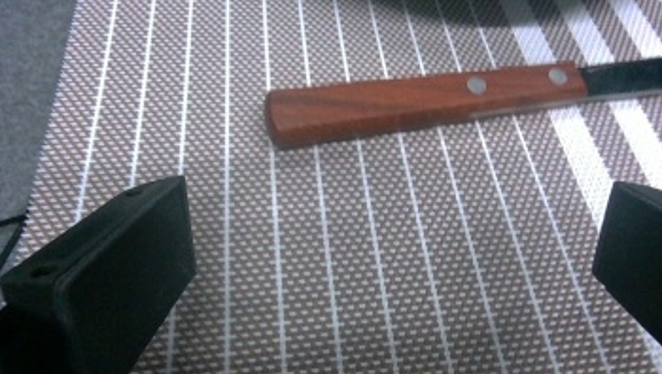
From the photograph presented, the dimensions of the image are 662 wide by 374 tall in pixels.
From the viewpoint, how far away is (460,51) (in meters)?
0.141

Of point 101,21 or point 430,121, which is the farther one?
point 101,21

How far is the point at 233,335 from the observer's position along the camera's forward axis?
10.1 centimetres

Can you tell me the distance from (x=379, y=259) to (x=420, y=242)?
12 mm

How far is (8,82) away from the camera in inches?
36.45

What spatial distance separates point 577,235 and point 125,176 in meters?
0.129

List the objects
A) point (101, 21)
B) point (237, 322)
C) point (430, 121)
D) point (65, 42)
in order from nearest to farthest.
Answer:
point (237, 322), point (430, 121), point (101, 21), point (65, 42)

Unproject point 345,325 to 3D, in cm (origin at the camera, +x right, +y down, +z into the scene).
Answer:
(0.4, 3.4, 10.1)

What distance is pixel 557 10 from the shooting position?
0.152m

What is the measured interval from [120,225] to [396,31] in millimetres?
115

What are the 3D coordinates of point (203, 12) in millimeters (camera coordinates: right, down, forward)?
(-45, -63, 148)

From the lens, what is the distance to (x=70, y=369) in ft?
0.189

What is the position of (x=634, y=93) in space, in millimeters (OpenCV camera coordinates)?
(103, -32, 131)

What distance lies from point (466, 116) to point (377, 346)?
0.239 ft

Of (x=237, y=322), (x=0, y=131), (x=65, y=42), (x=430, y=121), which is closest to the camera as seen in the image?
(x=237, y=322)

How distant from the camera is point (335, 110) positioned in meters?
0.118

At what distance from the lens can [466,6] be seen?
15.2 cm

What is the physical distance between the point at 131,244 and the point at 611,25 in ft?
0.578

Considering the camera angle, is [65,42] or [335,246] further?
[65,42]

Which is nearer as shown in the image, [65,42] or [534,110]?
[534,110]

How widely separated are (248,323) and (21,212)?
894 mm

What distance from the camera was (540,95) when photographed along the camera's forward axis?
0.125 meters

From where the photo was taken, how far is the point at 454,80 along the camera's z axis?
0.407 feet
